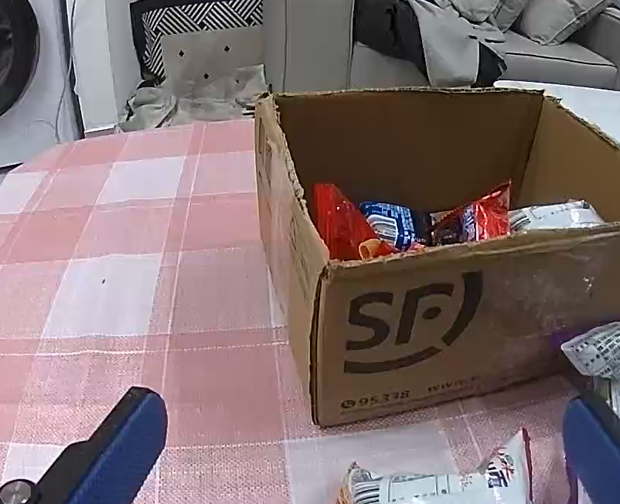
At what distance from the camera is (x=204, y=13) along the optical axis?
7.234 ft

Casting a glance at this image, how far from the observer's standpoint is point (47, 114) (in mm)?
1727

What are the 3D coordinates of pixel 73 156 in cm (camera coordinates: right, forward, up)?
(-31.8, 56.8, 12.5)

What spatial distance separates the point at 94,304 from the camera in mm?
356

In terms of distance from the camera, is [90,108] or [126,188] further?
[90,108]

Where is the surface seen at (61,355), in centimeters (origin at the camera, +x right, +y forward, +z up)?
(-18.6, 31.3, -7.5)

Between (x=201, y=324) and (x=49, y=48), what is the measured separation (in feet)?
5.842

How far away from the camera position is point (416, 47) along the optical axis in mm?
1558

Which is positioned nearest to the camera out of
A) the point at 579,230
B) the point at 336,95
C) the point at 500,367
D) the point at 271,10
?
the point at 579,230

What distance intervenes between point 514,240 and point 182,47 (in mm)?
2474

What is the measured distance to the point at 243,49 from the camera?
234.7cm

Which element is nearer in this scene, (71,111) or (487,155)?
(487,155)

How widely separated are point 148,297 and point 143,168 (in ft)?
0.733

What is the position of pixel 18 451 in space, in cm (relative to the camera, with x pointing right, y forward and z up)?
(-19.4, 24.7, -12.7)

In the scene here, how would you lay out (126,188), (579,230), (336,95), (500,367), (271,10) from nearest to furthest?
(579,230), (500,367), (336,95), (126,188), (271,10)

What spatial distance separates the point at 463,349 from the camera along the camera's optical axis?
242 mm

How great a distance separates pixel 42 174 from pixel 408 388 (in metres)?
0.515

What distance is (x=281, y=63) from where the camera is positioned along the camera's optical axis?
5.461 feet

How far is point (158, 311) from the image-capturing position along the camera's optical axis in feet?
1.153

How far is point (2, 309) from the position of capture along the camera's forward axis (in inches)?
13.66

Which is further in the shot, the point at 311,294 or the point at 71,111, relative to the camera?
the point at 71,111

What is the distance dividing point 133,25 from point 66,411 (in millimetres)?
2346

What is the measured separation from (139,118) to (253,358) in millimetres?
1860
